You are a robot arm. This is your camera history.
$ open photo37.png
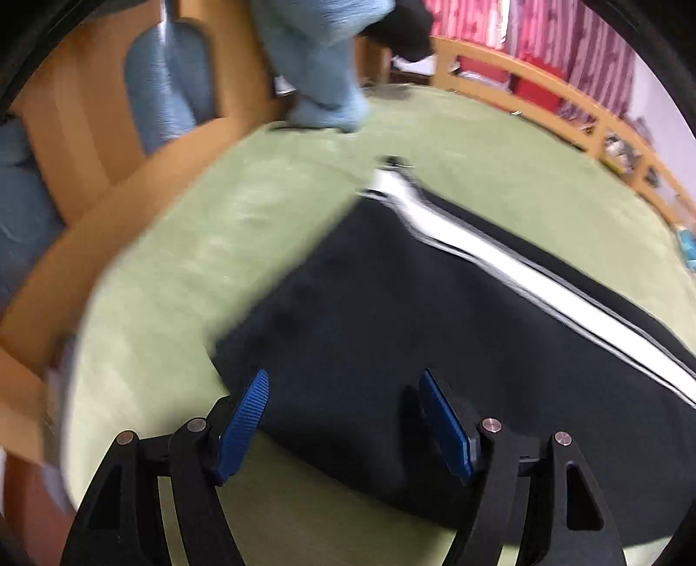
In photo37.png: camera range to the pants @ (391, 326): 0.158 meters.
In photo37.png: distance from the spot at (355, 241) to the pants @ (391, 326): 0.075 meters.
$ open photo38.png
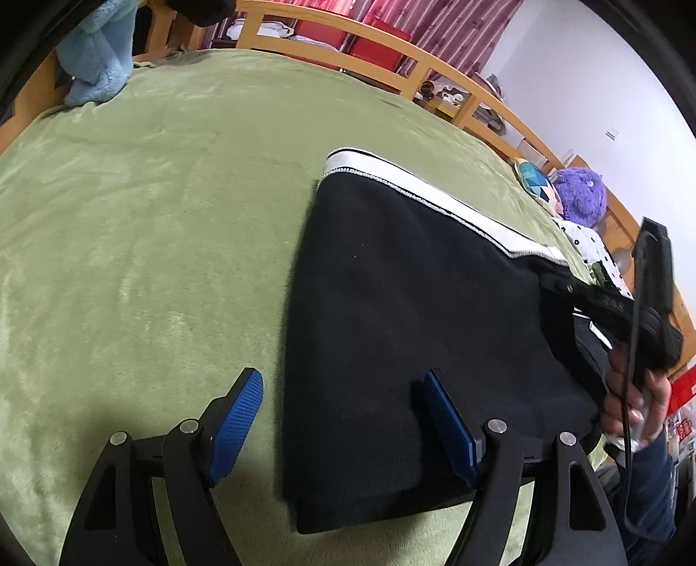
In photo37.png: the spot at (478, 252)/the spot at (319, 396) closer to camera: The spot at (319, 396).
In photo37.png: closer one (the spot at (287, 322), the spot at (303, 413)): The spot at (303, 413).
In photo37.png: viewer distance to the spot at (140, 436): 0.113 meters.
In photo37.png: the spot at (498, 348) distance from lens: 0.146 meters.
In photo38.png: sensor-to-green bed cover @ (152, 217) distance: 0.143 meters.
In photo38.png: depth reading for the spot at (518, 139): 1.416 meters.
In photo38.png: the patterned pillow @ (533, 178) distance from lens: 0.878 meters.
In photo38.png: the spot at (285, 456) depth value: 0.101 meters.
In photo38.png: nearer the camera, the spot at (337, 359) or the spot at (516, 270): The spot at (337, 359).
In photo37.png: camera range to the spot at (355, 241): 0.199 meters.
